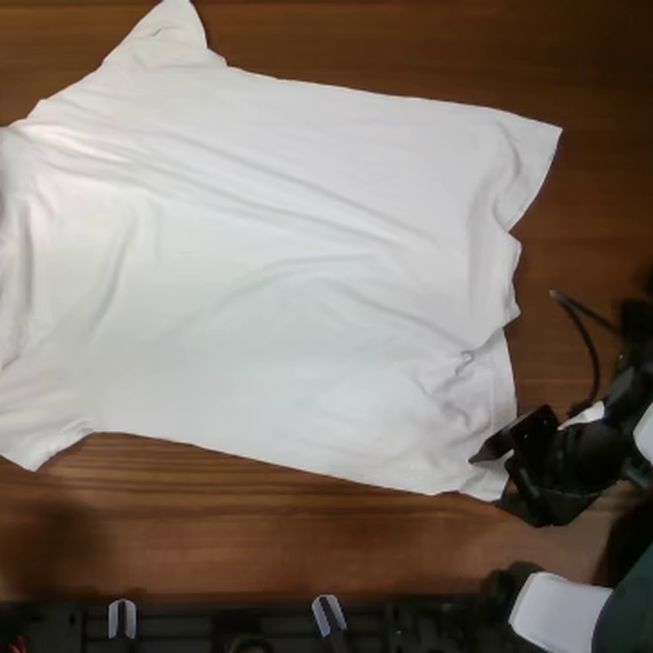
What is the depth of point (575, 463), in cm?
74.3
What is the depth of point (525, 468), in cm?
78.3
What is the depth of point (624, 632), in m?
0.458
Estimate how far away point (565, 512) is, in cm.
77.8
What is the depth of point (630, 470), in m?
0.696
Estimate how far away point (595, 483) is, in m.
0.736
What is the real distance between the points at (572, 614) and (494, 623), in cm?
13.1
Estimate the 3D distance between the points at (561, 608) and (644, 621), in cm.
17.5
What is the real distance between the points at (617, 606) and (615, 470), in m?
0.255
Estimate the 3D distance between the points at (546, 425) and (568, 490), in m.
0.067
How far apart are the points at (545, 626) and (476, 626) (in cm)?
12.3
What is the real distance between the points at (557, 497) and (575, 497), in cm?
2.3
